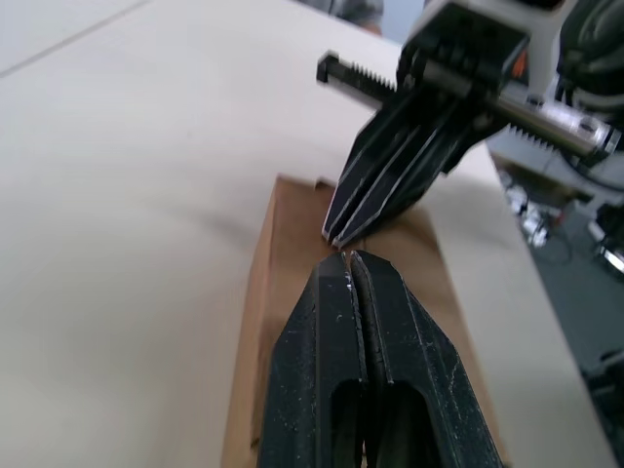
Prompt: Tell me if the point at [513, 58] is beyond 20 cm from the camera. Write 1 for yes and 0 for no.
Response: 0

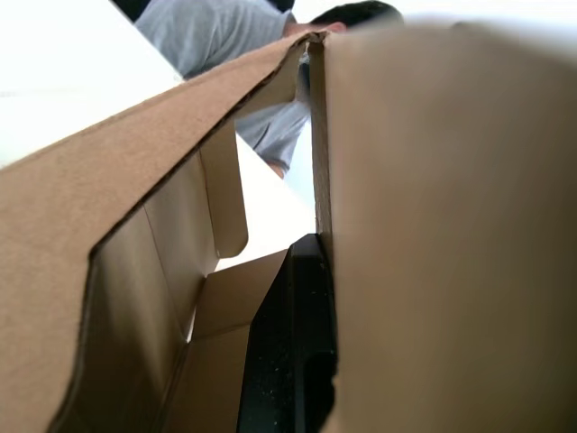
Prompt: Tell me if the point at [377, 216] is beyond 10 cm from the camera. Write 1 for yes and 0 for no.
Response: 0

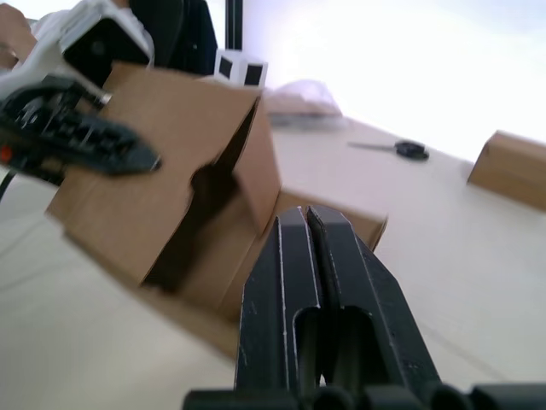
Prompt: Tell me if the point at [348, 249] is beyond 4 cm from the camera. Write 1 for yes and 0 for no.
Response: 1

